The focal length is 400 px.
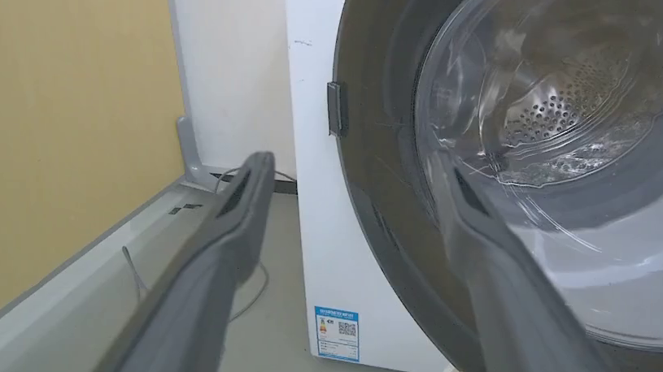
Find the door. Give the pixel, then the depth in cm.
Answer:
(656, 142), 41.2 cm

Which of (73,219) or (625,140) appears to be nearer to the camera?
(625,140)

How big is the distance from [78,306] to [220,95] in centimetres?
59.1

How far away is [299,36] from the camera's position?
0.429m

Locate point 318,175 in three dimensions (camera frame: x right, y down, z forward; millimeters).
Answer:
(-17, -14, 512)

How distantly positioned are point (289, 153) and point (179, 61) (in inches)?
15.14

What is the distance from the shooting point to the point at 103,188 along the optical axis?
3.080 ft

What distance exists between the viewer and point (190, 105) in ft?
3.773

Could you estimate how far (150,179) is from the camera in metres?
1.065

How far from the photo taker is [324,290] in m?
0.612

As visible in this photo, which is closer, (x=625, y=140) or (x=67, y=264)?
(x=625, y=140)

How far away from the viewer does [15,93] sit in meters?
0.714

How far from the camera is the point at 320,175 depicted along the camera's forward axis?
1.681ft

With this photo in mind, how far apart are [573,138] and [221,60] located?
88.5cm

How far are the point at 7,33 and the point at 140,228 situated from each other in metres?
0.549

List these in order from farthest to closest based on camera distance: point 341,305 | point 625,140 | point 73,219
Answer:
point 73,219 > point 341,305 > point 625,140

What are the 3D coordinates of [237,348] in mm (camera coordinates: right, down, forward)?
(-169, 290, 764)

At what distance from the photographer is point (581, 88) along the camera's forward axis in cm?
41.6
